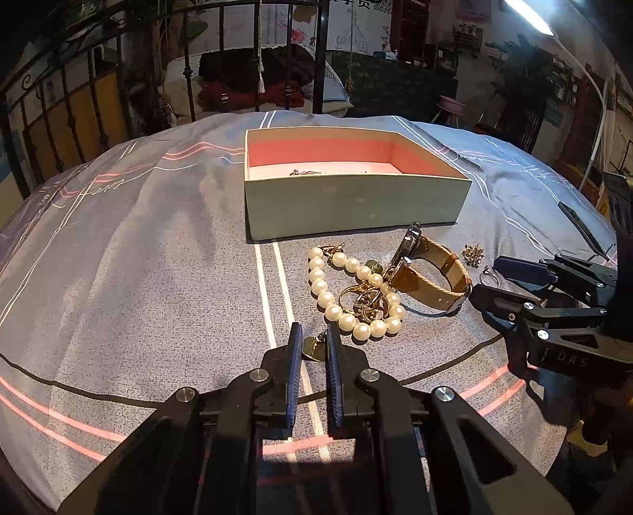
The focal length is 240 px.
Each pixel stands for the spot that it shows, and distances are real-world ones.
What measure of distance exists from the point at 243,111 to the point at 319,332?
1.310 meters

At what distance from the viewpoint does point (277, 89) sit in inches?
43.65

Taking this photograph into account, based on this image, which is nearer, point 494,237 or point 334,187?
point 334,187

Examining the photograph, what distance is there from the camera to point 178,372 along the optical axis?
98 mm

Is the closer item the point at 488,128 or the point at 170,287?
the point at 170,287

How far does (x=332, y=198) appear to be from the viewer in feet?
0.536

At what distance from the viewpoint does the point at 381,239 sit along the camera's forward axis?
18.8 cm

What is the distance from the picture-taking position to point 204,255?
16.0cm

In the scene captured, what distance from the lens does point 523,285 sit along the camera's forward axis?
0.489 feet

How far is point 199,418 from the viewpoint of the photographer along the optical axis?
2.39 inches

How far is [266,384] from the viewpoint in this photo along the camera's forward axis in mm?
75

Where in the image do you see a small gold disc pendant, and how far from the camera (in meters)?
(315, 348), 0.118 meters

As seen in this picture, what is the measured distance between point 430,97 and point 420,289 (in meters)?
3.170

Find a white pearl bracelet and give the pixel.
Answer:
(348, 293)

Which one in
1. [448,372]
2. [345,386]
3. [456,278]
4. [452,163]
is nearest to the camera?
[345,386]

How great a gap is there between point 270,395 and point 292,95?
4.807 feet

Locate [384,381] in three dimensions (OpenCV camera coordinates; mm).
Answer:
(24, 39, 75)

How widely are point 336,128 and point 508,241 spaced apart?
0.236m

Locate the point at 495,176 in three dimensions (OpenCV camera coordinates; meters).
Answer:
(0.305, -0.154, 0.309)
